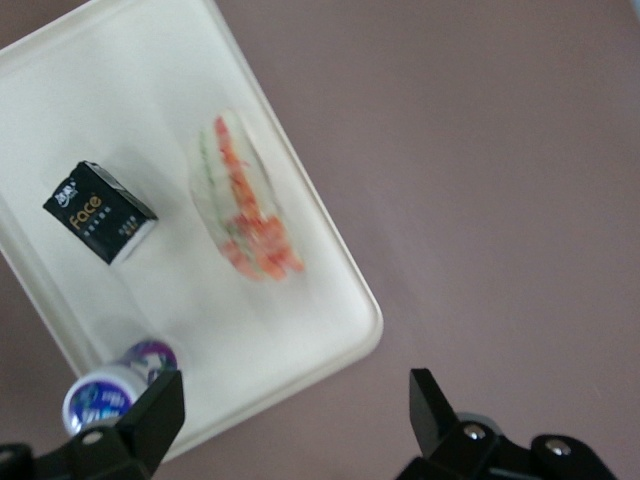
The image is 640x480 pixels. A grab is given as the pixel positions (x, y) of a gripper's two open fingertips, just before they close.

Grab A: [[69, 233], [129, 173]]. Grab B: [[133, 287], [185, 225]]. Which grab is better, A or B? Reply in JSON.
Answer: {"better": "A", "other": "misses"}

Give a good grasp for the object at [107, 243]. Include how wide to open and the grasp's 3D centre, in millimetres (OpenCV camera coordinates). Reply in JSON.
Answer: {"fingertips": [[80, 248], [150, 184]], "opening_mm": 84, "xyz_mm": [-182, -21, 333]}

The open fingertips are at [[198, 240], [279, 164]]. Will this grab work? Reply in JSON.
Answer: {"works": true}

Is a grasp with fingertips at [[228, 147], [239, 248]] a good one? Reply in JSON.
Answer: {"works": false, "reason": "too_narrow"}

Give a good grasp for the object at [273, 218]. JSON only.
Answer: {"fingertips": [[189, 223], [285, 186]]}

